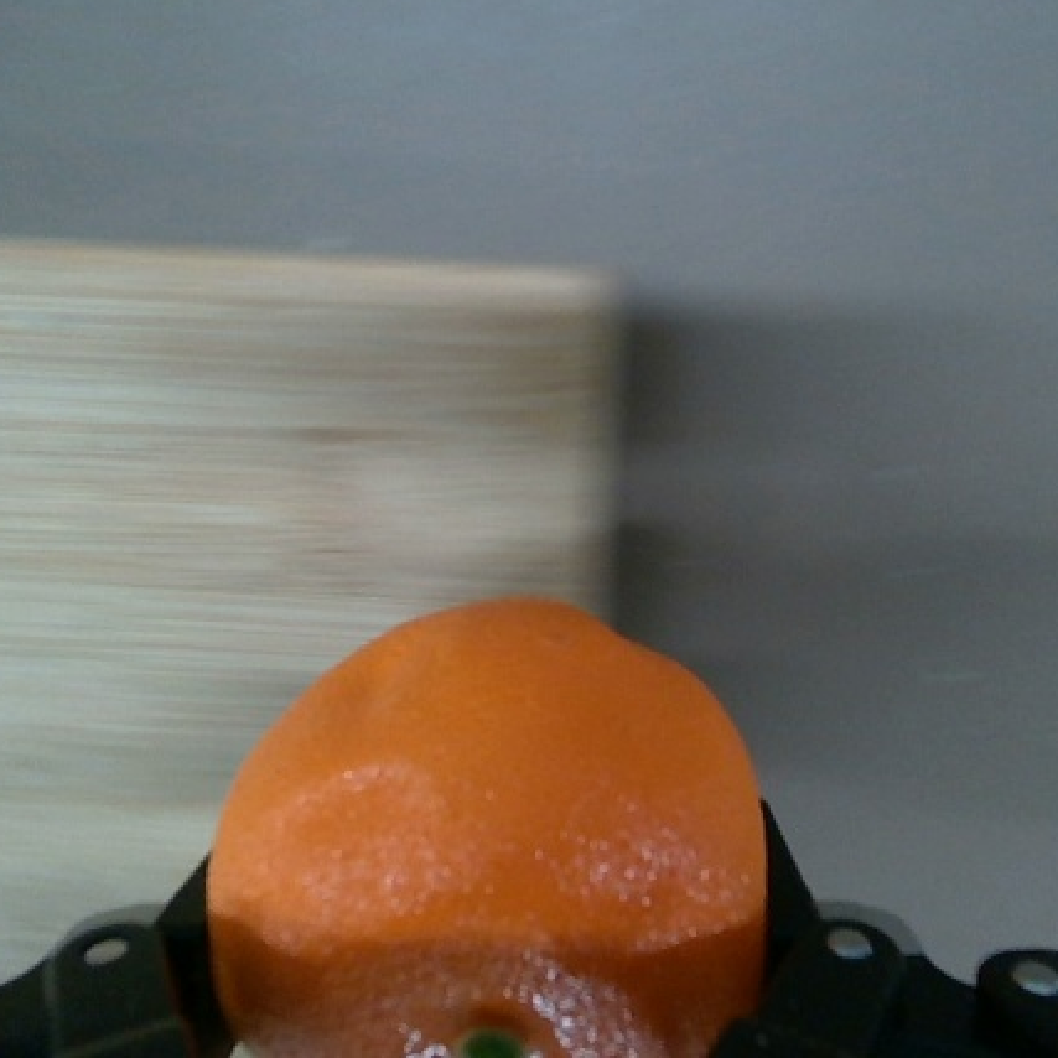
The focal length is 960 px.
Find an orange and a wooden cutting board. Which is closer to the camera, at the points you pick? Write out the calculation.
Orange: at (491, 841), depth ≈ 10.6 cm
Wooden cutting board: at (95, 494), depth ≈ 20.3 cm
Comparison: 10.6 < 20.3
Closer to the camera: orange
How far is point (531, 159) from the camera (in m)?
0.196
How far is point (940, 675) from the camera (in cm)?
22.7
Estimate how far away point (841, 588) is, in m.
0.221
